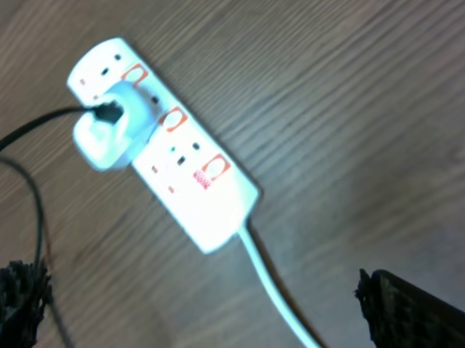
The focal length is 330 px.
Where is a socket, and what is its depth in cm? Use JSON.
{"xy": [202, 186], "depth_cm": 26.6}
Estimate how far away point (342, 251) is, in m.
0.26
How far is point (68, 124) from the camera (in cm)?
33.5
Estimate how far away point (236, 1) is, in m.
0.29
